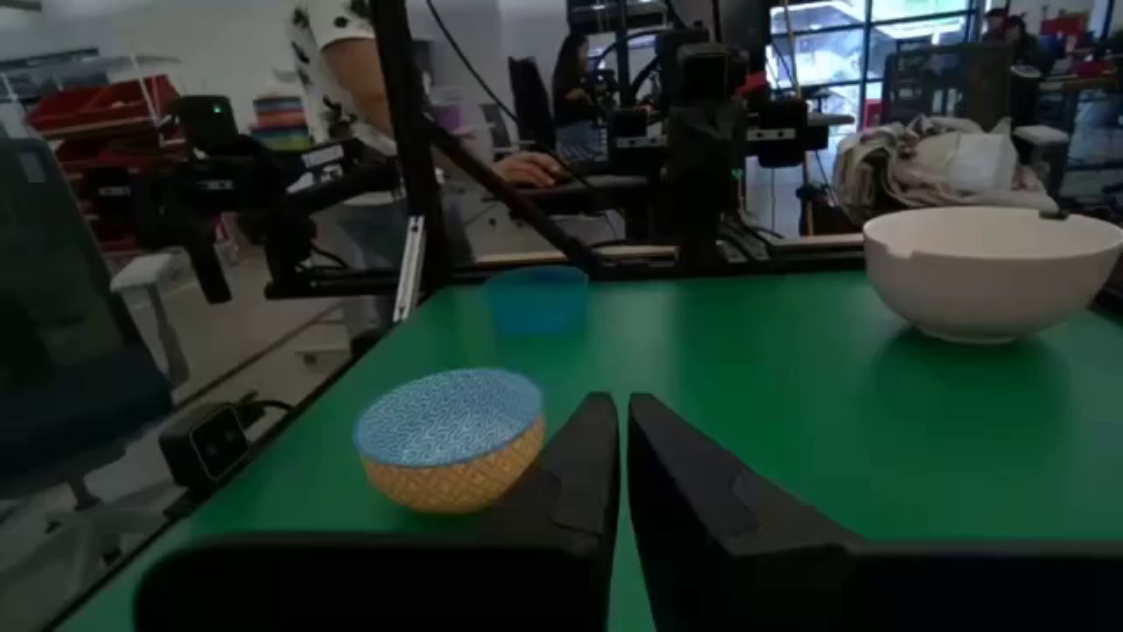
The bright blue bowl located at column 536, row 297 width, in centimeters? 11 cm.
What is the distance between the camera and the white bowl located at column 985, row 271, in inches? 17 in.
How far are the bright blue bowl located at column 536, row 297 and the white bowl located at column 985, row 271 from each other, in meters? 0.40 m.
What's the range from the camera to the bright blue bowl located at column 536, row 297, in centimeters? 61 cm.
